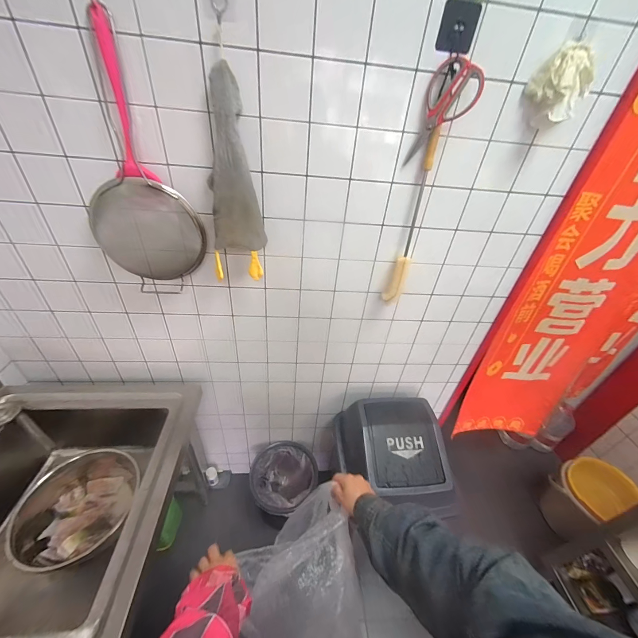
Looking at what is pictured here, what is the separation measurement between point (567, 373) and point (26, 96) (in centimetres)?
201.1

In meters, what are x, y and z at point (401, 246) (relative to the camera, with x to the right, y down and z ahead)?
(0.222, -0.195, 0.768)

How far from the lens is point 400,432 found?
3.216 feet

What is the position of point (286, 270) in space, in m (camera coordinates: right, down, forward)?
(-0.092, -0.136, 0.804)

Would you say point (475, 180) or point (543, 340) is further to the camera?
point (543, 340)

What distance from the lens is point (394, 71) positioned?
56.2cm

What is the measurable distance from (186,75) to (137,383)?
3.151 feet

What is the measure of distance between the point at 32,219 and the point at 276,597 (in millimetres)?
965

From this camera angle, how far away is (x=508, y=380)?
4.121 feet

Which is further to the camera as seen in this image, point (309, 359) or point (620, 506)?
point (620, 506)

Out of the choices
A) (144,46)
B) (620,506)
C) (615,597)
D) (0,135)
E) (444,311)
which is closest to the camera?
(144,46)

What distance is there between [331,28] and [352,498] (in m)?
0.86

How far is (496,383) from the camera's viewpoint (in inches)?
49.72

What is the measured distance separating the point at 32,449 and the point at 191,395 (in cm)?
49.4

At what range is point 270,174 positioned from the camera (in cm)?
65.3

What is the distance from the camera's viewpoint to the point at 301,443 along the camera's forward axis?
4.420ft

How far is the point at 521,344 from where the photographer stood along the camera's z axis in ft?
3.72

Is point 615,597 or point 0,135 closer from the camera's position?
point 0,135

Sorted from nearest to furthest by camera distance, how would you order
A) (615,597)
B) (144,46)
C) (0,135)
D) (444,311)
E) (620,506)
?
1. (144,46)
2. (0,135)
3. (444,311)
4. (615,597)
5. (620,506)

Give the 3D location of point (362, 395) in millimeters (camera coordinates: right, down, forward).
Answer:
(180, 314, 1176)

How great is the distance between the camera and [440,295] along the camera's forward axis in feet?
2.96

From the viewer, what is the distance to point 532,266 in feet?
2.93

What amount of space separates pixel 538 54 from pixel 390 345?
2.565 feet
